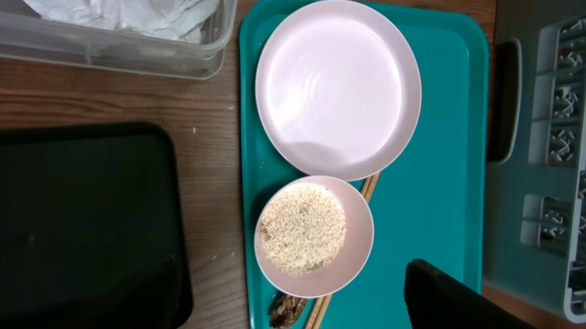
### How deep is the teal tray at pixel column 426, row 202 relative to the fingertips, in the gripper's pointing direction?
It's 0.242 m.

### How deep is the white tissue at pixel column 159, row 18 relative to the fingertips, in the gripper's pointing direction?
It's 0.204 m.

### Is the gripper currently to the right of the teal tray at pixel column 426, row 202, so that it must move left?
no

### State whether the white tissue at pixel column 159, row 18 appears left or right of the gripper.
Left, no doubt.

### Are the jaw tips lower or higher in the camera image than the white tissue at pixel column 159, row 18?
In the camera image, the jaw tips appear lower than the white tissue at pixel column 159, row 18.

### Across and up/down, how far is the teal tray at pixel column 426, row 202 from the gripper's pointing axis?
The sideways and vertical offset from the gripper's axis to the teal tray at pixel column 426, row 202 is 0.166 m to the right and 0.133 m down.

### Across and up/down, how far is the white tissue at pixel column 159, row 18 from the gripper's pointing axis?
It's 0.111 m to the left and 0.074 m up.

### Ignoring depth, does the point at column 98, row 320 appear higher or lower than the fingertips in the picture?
In the picture, the point at column 98, row 320 appears lower than the fingertips.

